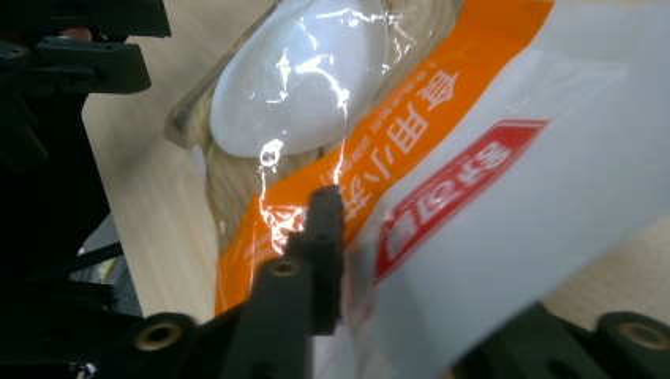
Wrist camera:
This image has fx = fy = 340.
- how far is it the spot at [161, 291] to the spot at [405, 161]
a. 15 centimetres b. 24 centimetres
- a
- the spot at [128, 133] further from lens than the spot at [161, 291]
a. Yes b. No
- a
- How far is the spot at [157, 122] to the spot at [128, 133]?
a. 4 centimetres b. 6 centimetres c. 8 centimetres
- a
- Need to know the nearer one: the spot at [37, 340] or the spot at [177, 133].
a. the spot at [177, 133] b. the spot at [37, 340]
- a
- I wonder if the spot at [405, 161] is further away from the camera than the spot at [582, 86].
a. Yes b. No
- a
